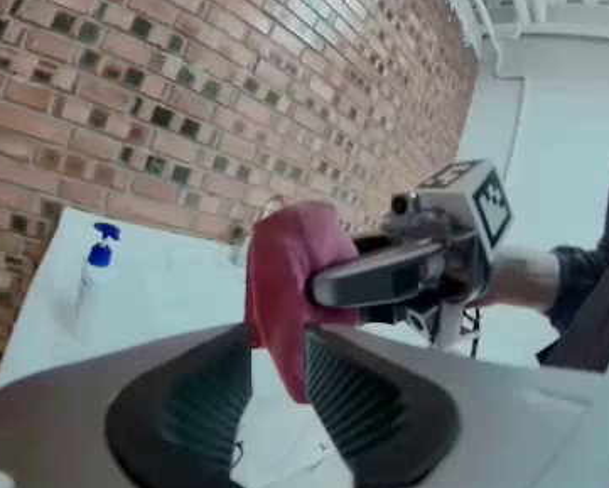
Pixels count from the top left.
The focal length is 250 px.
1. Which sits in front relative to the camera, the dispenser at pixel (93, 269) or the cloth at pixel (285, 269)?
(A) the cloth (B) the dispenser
(A) the cloth
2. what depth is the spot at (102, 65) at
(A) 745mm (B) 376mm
(B) 376mm
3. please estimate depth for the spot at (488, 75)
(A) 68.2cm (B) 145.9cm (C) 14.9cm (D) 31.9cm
(B) 145.9cm
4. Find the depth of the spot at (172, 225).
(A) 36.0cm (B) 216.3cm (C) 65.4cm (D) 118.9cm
(C) 65.4cm
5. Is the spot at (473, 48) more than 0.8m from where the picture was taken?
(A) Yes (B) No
(A) Yes
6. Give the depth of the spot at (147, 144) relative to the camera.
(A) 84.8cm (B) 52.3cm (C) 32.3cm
(B) 52.3cm
